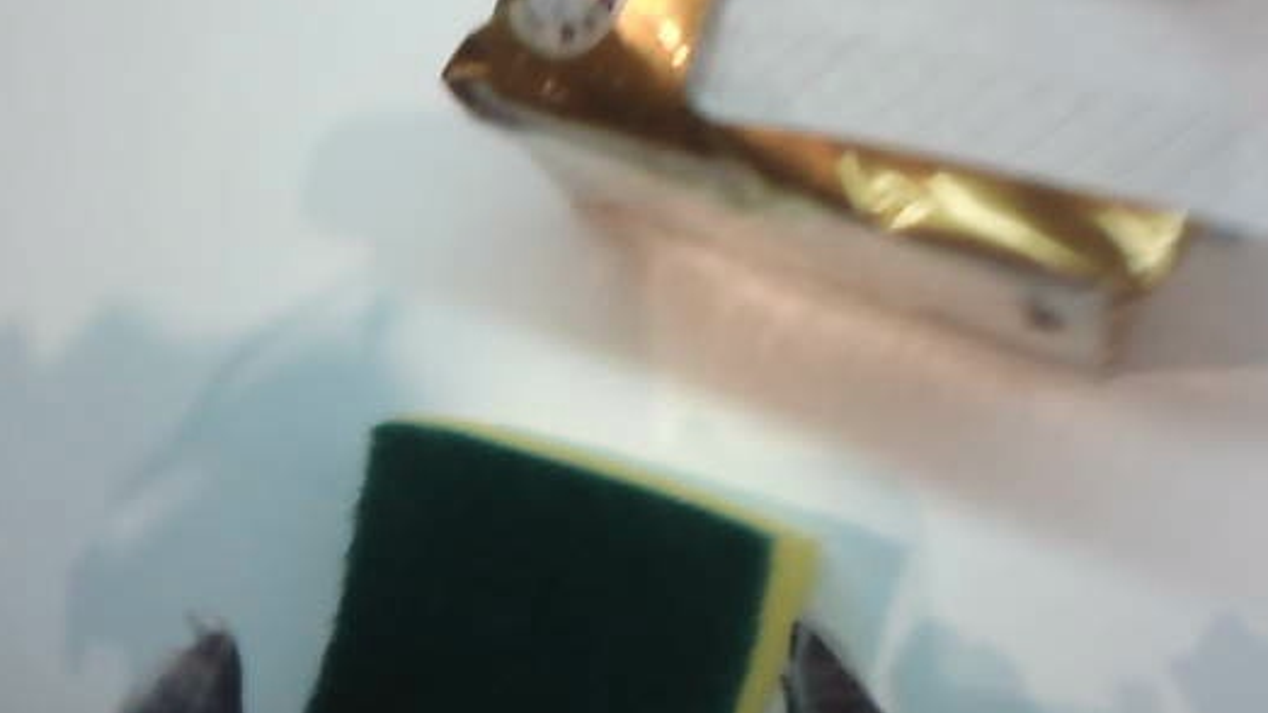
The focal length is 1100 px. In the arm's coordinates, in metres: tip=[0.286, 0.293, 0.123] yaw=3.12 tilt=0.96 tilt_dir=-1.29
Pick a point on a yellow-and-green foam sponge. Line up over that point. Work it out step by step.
Yellow-and-green foam sponge: pixel (549, 622)
Spot straight below the gripper: (738, 626)
Error right in the picture ≈ -0.028 m
Error up in the picture ≈ -0.001 m
Picture right, in the arm's axes = (cos(yaw), sin(yaw)) = (cos(3.12), sin(3.12)) = (-1.000, 0.022)
Picture up, in the arm's axes = (-sin(yaw), cos(yaw)) = (-0.022, -1.000)
Move = error right × picture right + error up × picture up = -0.028 × (-1.000, 0.022) + (-0.001) × (-0.022, -1.000) = (0.028, 0.000) m
New position = tip + move = (0.286, 0.293) + (0.028, 0.000) = (0.314, 0.293) m
Distance to move = √(0.028² + 0.000²) = 0.028 m
Already lined up (within 0.02 m)? 0.028 ≥ 0.02, so no
